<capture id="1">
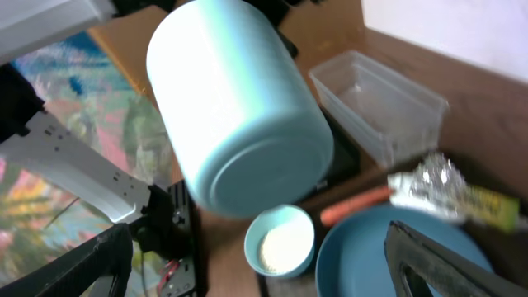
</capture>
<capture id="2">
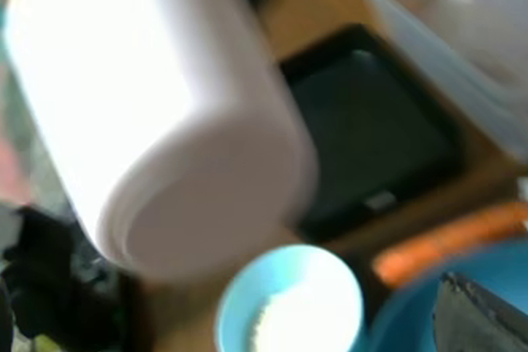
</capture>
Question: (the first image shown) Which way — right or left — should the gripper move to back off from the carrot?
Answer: left

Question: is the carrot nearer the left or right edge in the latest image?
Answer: right

